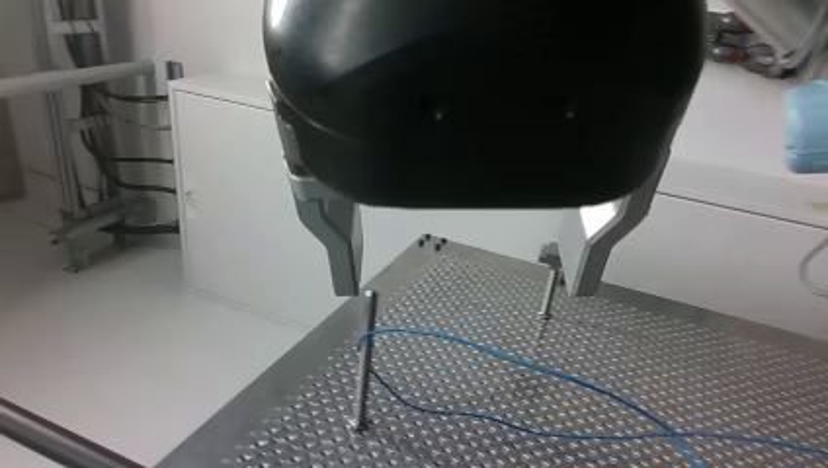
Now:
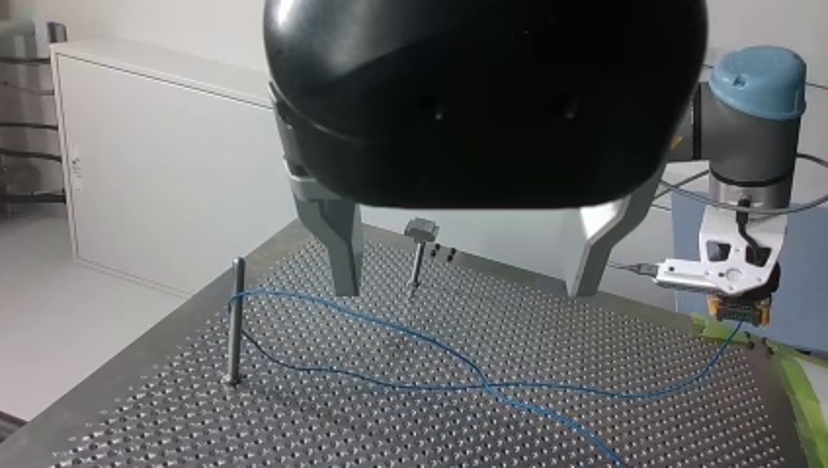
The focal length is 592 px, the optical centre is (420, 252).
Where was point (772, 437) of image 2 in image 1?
out of view
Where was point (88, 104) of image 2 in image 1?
[202, 137]
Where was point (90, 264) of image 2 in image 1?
[202, 292]
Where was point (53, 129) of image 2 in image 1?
[169, 163]
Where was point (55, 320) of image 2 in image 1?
[170, 348]
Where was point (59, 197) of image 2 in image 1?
[173, 228]
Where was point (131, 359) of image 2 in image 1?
[252, 400]
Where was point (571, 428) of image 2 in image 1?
out of view
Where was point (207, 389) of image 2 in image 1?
[333, 435]
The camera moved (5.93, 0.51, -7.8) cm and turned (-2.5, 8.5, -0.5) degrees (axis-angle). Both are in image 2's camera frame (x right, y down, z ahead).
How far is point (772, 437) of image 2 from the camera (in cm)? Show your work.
Match in image 1: out of view, so can't triangulate
Depth ≈ 75.0 cm
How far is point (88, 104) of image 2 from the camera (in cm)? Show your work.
Match in image 1: (202, 137)
Lens distortion: small
Corrected for the turn = (202, 137) rotated by (2.5, -8.5, 0.5) degrees = (94, 98)
Shift in x = 94 - 88 = 6 px, too small to triangulate
Depth ≈ 170.2 cm
